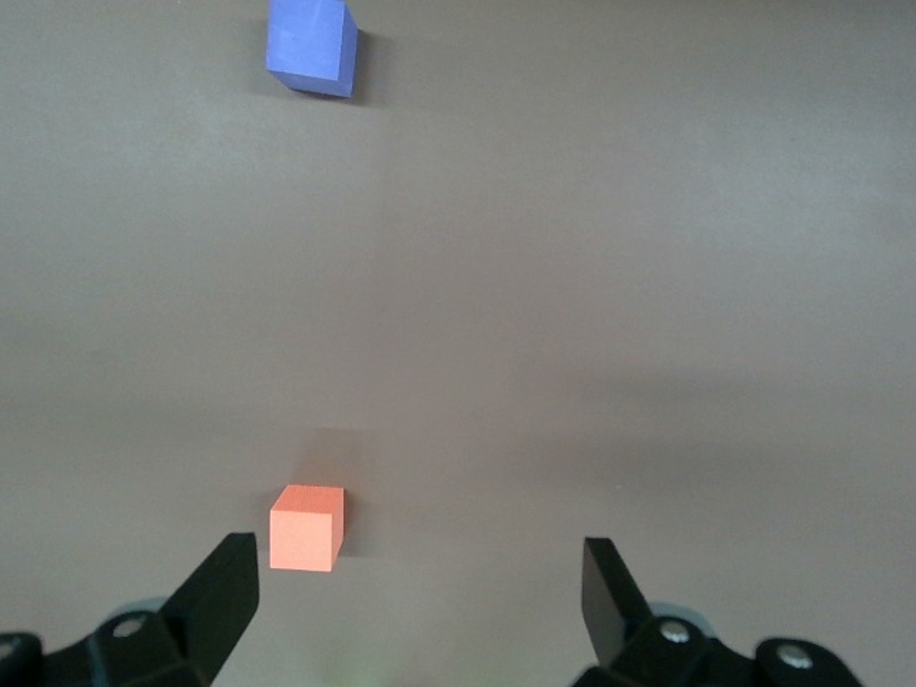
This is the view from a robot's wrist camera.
From the camera's view, is my hand to the left of the blue block at x=312, y=35? Return a boolean. Answer: False
Without moving the orange block at x=307, y=514, would the gripper need to be moved left to get in line with it? Return a boolean. Answer: True
To get the orange block at x=307, y=514 to the blue block at x=312, y=35, which way does it have to go in the frame: down or up? Answer: Up
